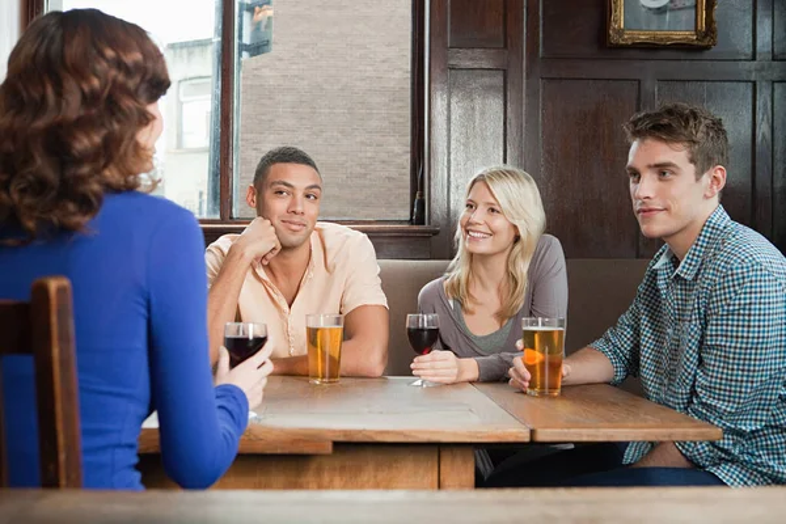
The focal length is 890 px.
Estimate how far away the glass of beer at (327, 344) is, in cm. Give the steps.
Edge pixels: (324, 313), (324, 383)
Actual size ≈ 16.1 cm
Size in pixels = 383 − 313 = 70 px
Distance = focal length × actual size / size in pixels = 890 × 16.1 / 70 = 204.7 cm
